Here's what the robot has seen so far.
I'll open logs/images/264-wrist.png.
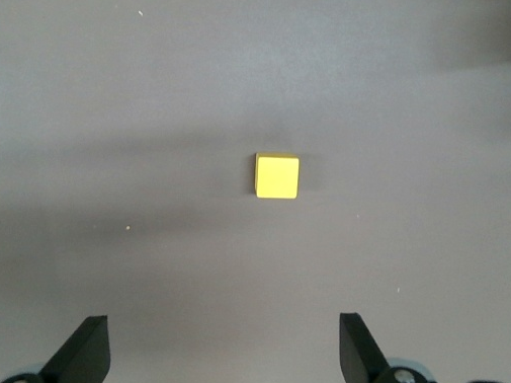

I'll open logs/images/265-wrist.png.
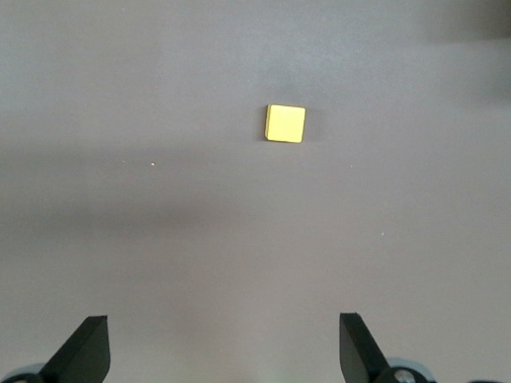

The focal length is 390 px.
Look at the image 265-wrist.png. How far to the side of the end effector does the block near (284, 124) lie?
right by 64 millimeters

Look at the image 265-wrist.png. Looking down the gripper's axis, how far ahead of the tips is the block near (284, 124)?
~413 millimeters

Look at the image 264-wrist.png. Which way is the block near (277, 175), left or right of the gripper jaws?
right

